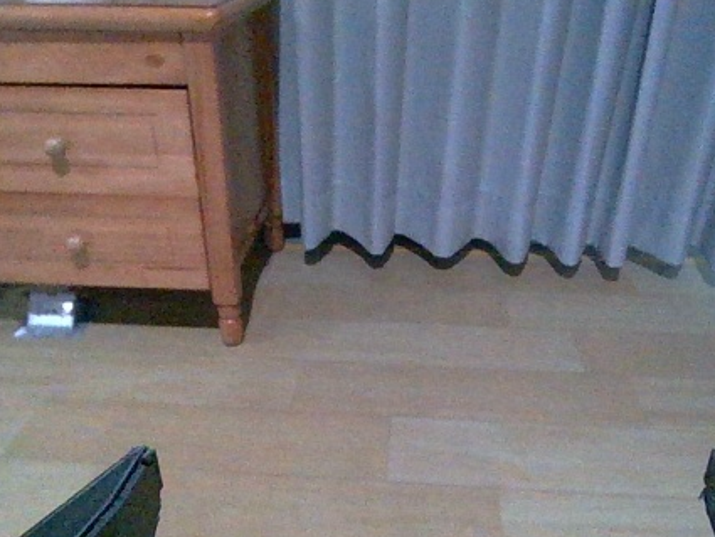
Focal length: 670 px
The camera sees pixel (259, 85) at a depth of 109.9 centimeters.
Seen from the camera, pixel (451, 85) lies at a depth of 108.3 centimeters.
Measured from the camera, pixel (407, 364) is 104.8 centimeters away.
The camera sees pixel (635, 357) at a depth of 107.0 centimeters.
